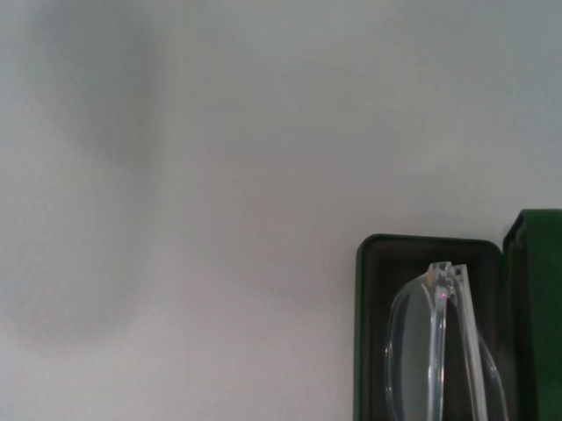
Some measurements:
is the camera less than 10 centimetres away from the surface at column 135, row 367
No

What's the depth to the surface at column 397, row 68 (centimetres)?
27.7 centimetres or so.

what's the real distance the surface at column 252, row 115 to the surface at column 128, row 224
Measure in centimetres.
I get 8.0 centimetres.

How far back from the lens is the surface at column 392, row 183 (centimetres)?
26.0 centimetres from the camera.

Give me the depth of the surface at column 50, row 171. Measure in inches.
9.8 inches or so.

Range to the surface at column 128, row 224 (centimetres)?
I'd say 24.5 centimetres.

